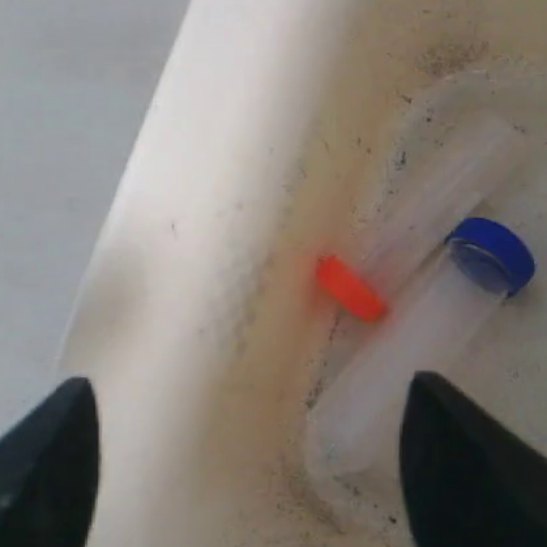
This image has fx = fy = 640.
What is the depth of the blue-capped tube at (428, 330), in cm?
28.2
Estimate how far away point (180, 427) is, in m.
0.244
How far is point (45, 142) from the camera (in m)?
0.472
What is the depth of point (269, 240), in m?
0.274
